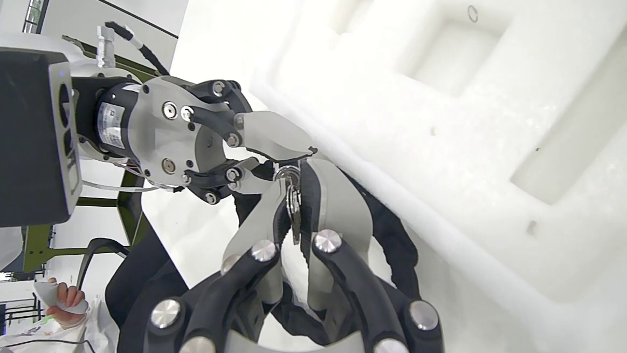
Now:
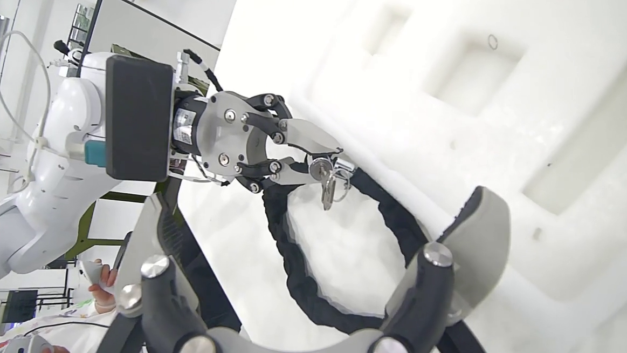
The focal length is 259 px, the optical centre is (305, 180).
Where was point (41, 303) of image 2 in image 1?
[11, 317]
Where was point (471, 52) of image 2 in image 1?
[449, 26]
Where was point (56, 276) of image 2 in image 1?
[23, 288]
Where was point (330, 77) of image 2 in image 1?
[295, 61]
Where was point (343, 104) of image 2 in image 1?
[311, 90]
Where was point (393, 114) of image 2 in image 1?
[366, 99]
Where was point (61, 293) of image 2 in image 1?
[31, 305]
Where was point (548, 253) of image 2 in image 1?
[544, 249]
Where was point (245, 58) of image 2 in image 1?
[204, 45]
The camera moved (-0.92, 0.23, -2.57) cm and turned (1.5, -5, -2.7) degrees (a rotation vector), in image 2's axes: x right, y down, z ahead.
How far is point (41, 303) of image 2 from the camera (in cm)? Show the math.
In image 1: (11, 317)
Lens distortion: too large to triangulate
Depth ≈ 440.0 cm
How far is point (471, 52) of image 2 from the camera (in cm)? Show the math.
In image 1: (449, 26)
Lens distortion: too large to triangulate
Depth ≈ 17.8 cm
